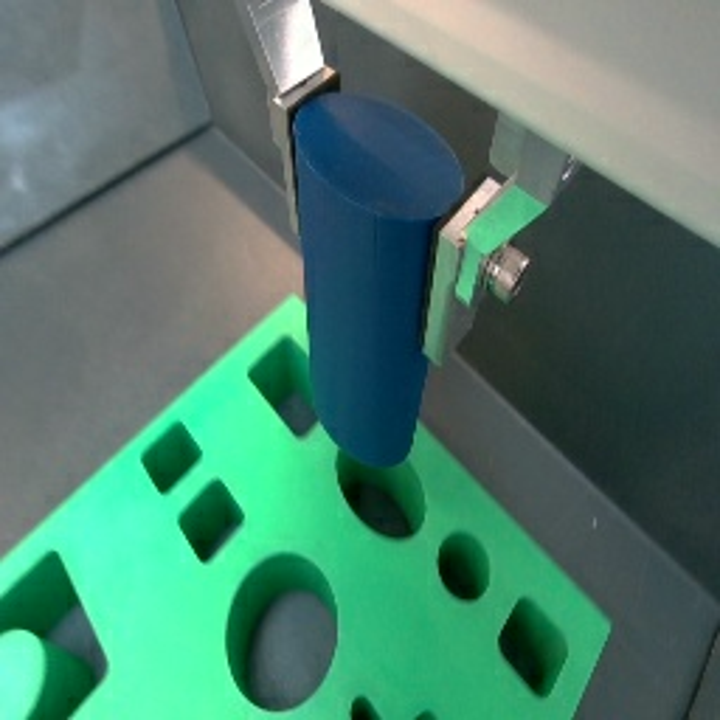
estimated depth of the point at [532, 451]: 0.31 meters.
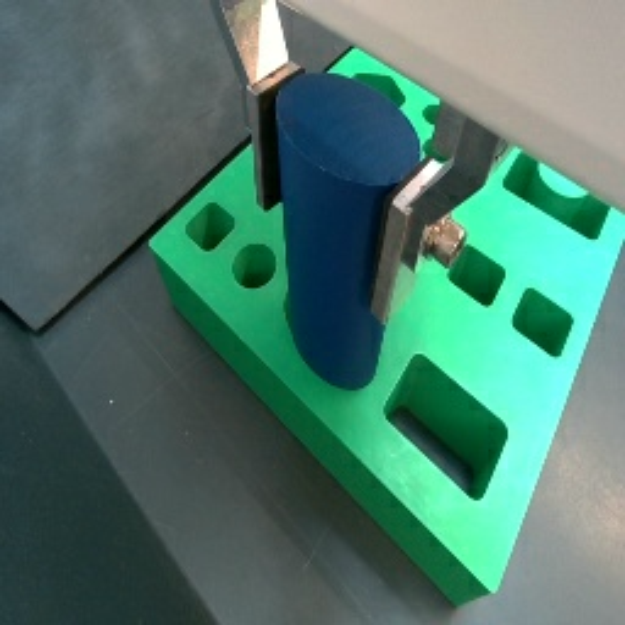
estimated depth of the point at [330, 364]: 0.19 meters.
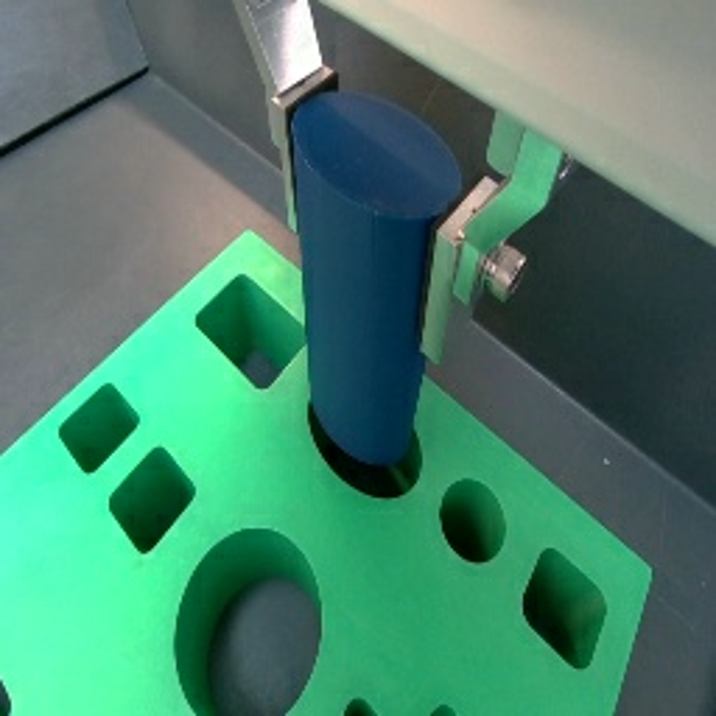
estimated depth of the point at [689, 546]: 0.23 meters.
